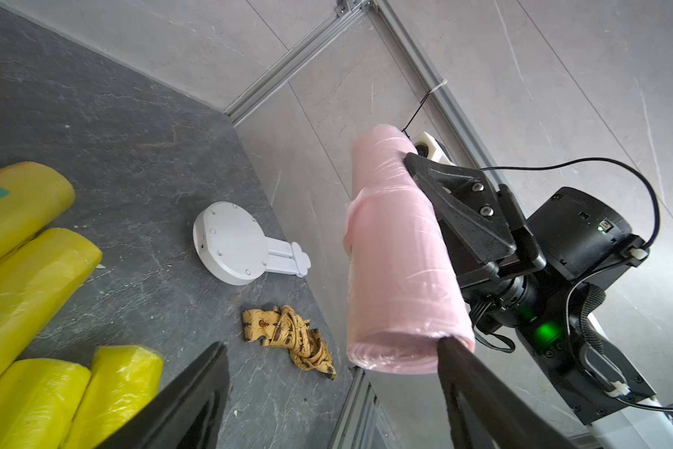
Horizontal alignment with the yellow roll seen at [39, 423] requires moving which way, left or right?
left
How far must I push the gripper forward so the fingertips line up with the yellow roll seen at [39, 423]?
about 1.0 in
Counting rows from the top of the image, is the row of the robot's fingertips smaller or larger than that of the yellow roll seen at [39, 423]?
smaller
